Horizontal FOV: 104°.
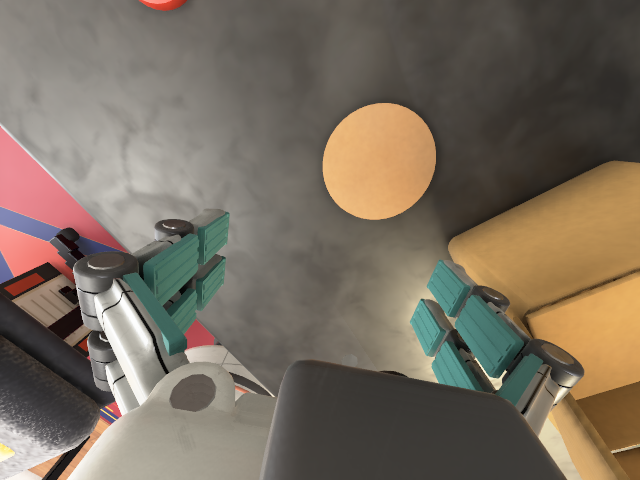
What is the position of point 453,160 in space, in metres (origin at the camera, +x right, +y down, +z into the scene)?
(0.107, -0.064, 0.199)

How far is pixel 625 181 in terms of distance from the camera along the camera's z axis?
16.7 centimetres

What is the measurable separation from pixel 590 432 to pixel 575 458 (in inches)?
4.64

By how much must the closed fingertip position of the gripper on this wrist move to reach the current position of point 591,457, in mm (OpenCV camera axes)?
(109, 72, -45)

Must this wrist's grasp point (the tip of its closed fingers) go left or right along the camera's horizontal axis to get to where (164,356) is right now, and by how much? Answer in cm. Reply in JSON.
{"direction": "left", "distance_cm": 4.0}

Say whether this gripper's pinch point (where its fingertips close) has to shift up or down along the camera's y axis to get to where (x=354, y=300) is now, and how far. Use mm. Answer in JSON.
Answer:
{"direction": "down", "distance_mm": 44}

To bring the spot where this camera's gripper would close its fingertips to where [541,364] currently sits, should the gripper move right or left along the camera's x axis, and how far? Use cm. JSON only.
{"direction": "right", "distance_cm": 6.5}

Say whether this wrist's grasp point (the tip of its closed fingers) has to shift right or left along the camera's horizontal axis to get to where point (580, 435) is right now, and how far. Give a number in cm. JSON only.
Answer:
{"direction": "right", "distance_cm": 10.5}

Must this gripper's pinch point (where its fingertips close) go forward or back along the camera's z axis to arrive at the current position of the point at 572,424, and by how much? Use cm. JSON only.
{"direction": "back", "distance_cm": 3.9}

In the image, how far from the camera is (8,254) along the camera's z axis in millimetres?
1098

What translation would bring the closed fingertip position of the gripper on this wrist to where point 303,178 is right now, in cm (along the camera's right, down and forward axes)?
(-1.8, -7.1, 6.1)

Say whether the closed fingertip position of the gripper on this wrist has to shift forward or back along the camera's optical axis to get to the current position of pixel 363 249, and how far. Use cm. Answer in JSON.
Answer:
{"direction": "forward", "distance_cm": 8.5}

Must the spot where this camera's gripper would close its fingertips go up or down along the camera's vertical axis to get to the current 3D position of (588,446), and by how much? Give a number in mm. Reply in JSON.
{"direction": "down", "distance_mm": 63}

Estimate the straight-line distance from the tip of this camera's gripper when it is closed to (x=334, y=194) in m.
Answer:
0.084

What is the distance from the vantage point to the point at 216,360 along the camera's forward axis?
0.480 meters

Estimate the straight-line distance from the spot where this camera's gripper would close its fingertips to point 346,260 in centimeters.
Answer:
9.3

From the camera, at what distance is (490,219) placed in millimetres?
214

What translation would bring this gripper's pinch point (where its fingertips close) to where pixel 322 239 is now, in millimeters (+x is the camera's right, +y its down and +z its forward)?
(-2, -19, 82)

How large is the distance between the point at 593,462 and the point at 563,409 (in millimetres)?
19
